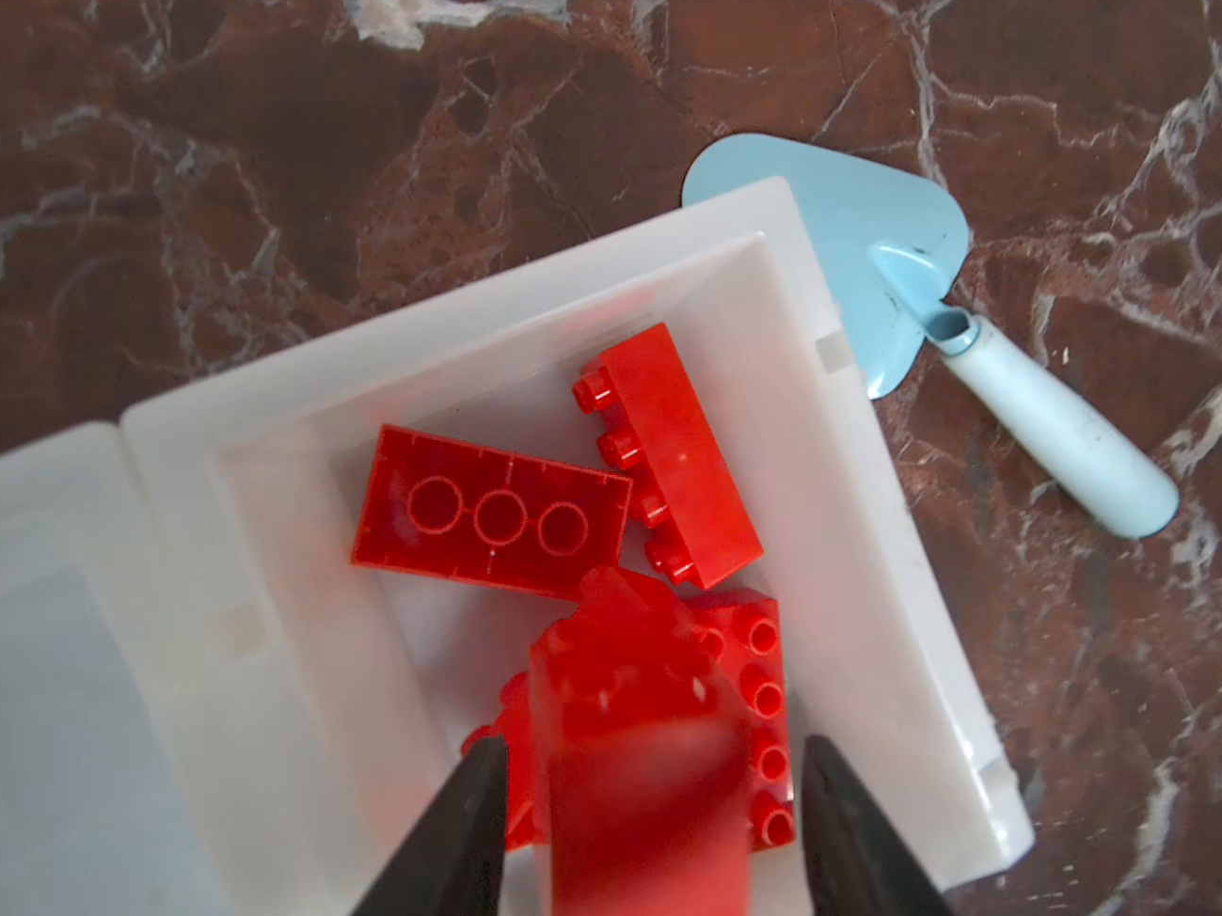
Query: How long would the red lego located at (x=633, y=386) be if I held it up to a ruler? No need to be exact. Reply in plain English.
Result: The object referred to as the red lego located at (x=633, y=386) is roughly 6 cm long.
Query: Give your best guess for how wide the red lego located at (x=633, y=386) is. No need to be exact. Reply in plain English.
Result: The breadth of the red lego located at (x=633, y=386) is about 2 cm.
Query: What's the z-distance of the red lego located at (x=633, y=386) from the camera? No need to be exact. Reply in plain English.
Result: The red lego located at (x=633, y=386) lies at roughly 16 cm from the camera.
